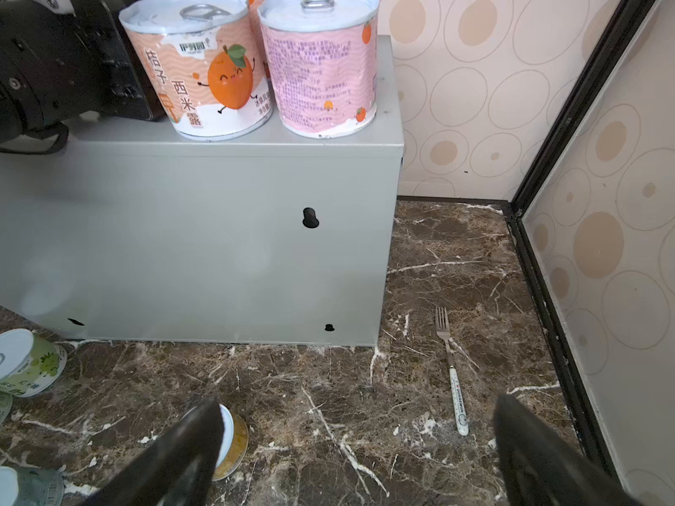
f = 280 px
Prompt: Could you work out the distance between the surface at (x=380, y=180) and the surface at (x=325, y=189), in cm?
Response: approximately 4.4 centimeters

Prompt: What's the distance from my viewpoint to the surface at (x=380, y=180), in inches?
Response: approximately 8.5 inches

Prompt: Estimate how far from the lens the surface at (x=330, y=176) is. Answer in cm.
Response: approximately 21.7 centimeters

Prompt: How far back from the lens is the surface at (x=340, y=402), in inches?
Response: approximately 16.7 inches

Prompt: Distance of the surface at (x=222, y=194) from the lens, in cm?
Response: approximately 23.8 centimeters

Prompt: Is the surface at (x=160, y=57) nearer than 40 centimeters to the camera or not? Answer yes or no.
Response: yes

